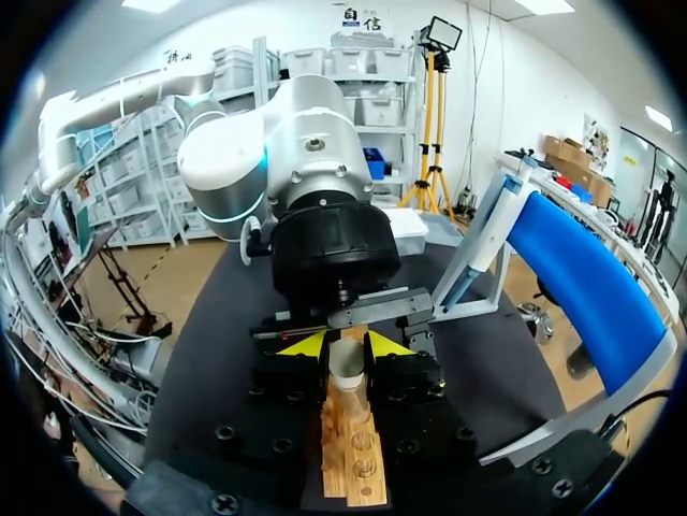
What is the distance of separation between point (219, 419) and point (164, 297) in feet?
5.922

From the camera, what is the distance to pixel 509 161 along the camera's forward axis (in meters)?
1.681

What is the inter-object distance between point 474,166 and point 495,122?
628 millimetres

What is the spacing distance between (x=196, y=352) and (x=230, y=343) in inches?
2.87

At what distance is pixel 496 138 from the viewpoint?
1.979 metres

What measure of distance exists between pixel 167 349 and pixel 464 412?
4.166 feet

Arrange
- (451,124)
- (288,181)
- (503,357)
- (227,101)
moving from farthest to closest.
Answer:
(451,124) → (227,101) → (503,357) → (288,181)

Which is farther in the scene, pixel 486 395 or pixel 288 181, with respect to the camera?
pixel 486 395

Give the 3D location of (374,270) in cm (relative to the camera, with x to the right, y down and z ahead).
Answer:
(1.2, 0.9, 10.8)

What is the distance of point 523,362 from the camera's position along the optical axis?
270 millimetres

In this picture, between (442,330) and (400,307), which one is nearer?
(400,307)

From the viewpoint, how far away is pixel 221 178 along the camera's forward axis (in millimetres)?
192

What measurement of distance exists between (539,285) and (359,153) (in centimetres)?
138.0

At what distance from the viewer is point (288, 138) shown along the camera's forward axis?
17.6cm

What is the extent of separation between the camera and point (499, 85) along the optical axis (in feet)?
5.228

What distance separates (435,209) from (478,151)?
118.4 centimetres

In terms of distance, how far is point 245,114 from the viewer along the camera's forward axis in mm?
206

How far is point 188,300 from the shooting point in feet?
4.606

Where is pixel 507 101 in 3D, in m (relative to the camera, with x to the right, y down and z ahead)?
(1.843, -1.735, 1.696)

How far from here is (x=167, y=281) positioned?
5.155ft

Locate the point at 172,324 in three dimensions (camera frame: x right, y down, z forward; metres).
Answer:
(-1.265, 0.522, 1.204)

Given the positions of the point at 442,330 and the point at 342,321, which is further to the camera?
the point at 442,330

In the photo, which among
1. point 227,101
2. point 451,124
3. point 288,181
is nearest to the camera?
point 288,181
